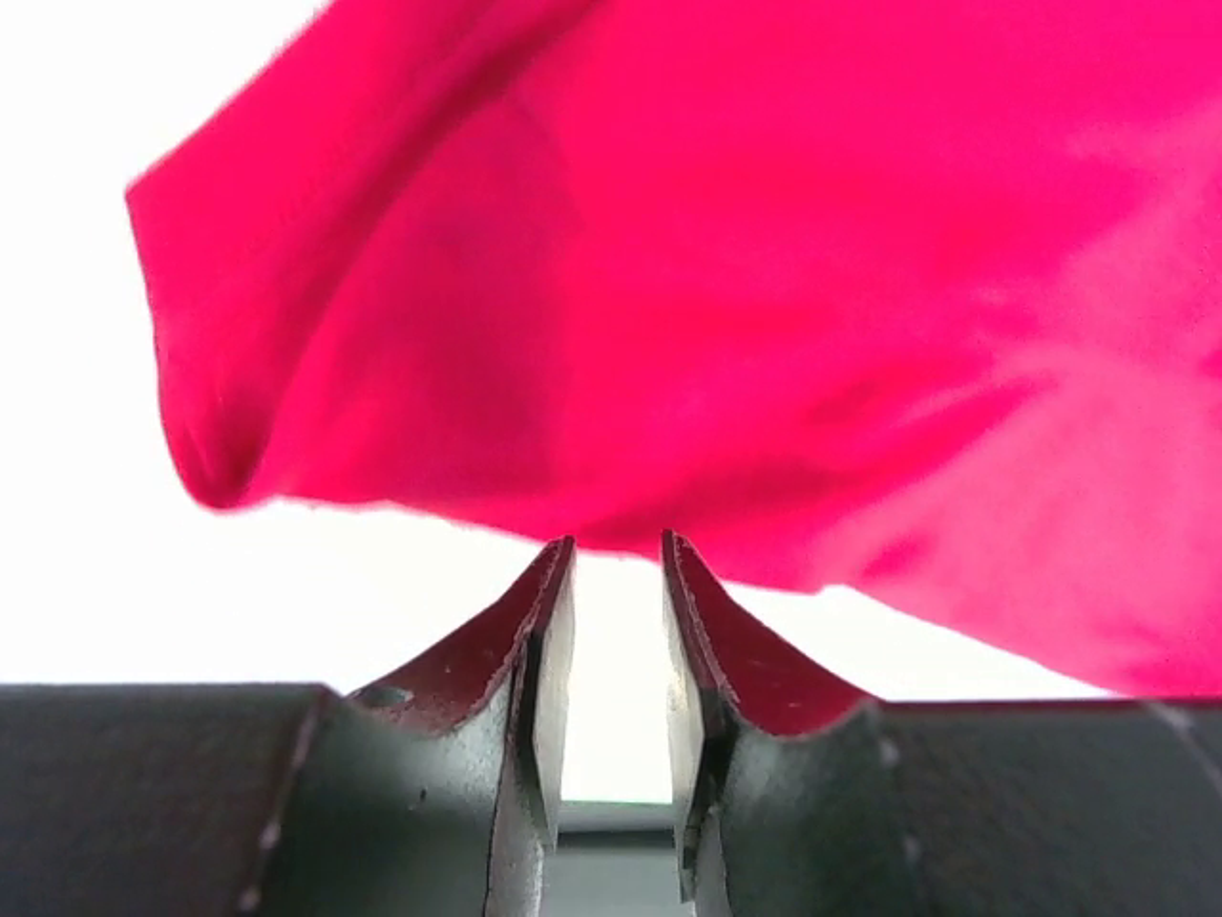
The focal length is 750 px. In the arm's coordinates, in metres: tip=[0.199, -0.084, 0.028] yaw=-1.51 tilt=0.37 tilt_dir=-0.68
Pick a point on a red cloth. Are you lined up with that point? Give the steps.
Red cloth: pixel (837, 291)
Going straight down, the gripper lands at: (591, 499)
Offset right in the picture ≈ 0.053 m
Offset up in the picture ≈ 0.042 m
Picture right, in the arm's axes = (cos(yaw), sin(yaw)) = (cos(-1.51), sin(-1.51)) = (0.061, -0.998)
Picture up, in the arm's axes = (-sin(yaw), cos(yaw)) = (0.998, 0.061)
Move = offset right × picture right + offset up × picture up = 0.053 × (0.061, -0.998) + 0.042 × (0.998, 0.061) = (0.045, -0.050) m
New position = tip + move = (0.199, -0.084) + (0.045, -0.050) = (0.244, -0.134) m
Length of the move = √(0.045² + (-0.050)²) = 0.067 m
Lined up (within 0.02 m)? 0.067 ≥ 0.02, so no
